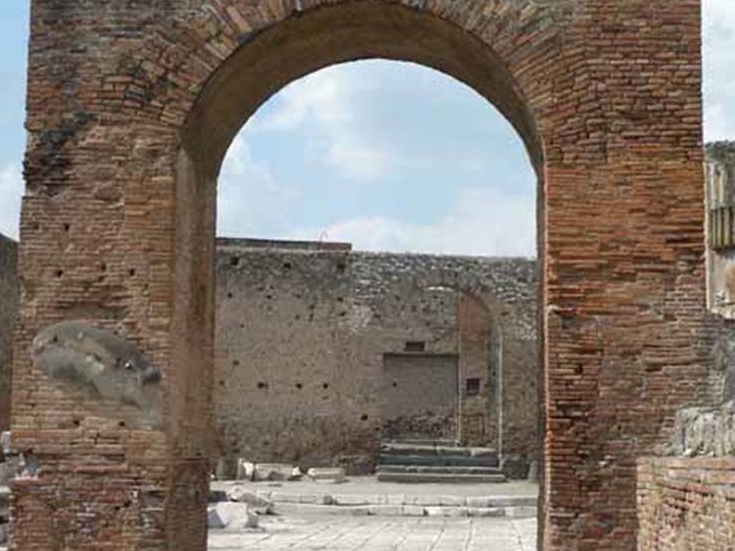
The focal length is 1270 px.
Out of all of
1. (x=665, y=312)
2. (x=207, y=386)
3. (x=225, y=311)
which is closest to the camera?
(x=665, y=312)

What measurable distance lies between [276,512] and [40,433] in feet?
38.4

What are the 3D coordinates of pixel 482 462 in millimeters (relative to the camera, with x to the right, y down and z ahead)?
(2424, 3943, 26596)

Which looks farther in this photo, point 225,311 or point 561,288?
point 225,311

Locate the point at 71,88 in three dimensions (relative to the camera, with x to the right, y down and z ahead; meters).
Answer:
(-2.18, -1.38, 9.44)

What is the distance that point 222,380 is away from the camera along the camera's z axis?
27394mm

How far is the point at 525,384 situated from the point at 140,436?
1821cm

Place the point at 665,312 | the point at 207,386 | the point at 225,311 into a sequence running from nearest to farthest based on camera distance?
the point at 665,312, the point at 207,386, the point at 225,311

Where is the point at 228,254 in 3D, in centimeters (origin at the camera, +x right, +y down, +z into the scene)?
(-301, -45, 2757)

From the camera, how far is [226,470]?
26.9 meters

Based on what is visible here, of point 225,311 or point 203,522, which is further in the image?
point 225,311

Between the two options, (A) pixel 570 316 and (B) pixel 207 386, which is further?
(B) pixel 207 386

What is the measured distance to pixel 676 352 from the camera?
28.9 ft

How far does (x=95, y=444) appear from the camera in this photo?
911cm

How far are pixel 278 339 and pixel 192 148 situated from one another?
1769cm

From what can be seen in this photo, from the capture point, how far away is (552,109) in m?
9.10

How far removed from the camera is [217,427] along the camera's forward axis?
27236mm

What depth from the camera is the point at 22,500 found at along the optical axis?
9071mm

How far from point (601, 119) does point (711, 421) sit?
4.43 metres

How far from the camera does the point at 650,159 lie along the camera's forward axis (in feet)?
29.4

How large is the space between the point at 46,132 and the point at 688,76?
468 cm

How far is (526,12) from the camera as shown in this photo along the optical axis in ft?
30.2

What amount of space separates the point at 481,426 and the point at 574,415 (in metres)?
21.9
